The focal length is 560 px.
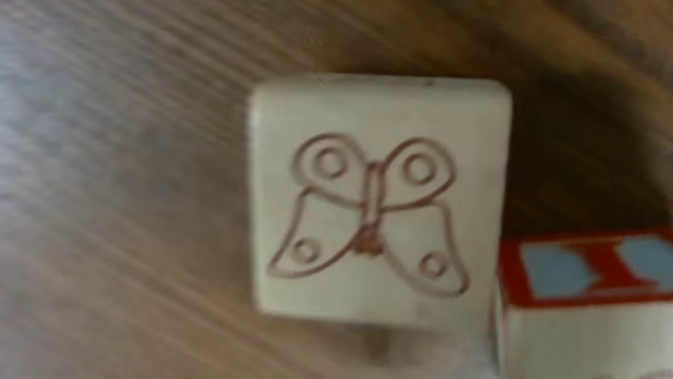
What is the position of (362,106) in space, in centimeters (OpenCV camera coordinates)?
(0.3, -1.0, 6.7)

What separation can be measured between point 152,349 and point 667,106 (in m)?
0.105

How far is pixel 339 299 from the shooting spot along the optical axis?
7.2cm

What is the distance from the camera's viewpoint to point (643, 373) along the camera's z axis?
65 mm

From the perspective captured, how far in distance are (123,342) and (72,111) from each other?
0.153 feet

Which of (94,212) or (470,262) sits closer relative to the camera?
(470,262)

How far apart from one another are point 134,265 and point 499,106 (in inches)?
3.09

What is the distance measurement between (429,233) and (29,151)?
0.268ft

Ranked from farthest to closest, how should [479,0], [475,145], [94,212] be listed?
1. [94,212]
2. [479,0]
3. [475,145]

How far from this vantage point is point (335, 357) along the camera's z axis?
107 millimetres

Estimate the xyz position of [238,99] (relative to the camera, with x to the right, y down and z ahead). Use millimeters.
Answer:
(-17, -15, 99)

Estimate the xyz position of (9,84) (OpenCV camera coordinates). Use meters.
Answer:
(-0.059, -0.019, 0.108)

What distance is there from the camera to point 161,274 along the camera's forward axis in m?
0.110

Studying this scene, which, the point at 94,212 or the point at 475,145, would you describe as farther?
the point at 94,212

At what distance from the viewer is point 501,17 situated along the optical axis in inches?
3.44

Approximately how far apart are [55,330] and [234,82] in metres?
0.066

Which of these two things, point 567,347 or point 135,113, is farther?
point 135,113

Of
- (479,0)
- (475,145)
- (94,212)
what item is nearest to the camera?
(475,145)

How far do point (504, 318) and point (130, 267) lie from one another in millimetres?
74

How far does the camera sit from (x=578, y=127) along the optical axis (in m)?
0.088

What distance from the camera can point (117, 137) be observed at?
10.6cm

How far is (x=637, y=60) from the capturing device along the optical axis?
0.276 ft

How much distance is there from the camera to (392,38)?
0.092 m
